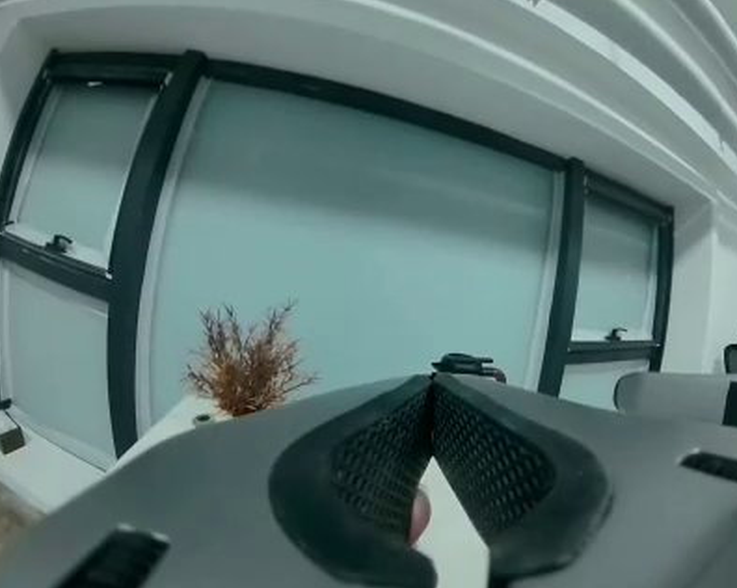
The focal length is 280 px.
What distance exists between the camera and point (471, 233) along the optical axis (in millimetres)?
1036

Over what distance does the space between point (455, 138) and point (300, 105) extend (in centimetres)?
63.9

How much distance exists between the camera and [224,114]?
913mm

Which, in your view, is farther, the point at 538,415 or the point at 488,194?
the point at 488,194

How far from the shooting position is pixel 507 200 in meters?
1.033

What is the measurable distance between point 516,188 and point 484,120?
33.8 centimetres

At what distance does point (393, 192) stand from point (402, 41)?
522mm

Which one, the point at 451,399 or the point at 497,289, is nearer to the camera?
the point at 451,399

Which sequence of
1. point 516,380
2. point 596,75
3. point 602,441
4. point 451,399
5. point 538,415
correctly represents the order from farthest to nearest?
point 516,380
point 596,75
point 451,399
point 538,415
point 602,441

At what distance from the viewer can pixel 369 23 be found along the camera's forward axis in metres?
0.593

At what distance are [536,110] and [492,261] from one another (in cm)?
61.3

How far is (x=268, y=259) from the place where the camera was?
38.80 inches

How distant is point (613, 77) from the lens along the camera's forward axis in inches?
23.29

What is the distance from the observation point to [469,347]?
1.078 meters

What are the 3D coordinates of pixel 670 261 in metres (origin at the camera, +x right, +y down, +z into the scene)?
(1.740, -0.094, 1.056)

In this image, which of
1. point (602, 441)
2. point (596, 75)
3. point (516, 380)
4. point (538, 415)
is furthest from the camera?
point (516, 380)

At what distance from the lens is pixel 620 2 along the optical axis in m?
0.306

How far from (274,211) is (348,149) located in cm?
35.4

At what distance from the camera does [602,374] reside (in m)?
1.152

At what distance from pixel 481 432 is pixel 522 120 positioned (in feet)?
3.674

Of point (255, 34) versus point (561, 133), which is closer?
point (255, 34)

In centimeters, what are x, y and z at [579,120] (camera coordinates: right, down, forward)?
(73.3, -59.7, 67.7)

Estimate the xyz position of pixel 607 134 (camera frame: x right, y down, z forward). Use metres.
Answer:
(0.885, -0.571, 0.690)
